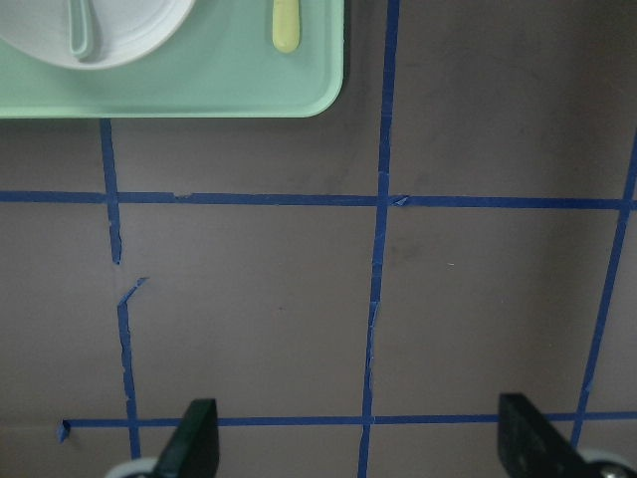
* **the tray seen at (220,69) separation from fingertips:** 31 cm
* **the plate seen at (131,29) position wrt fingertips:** left: 16 cm, then up: 20 cm, then forward: 23 cm
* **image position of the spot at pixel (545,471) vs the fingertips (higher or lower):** lower
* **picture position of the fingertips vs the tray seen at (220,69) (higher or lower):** lower
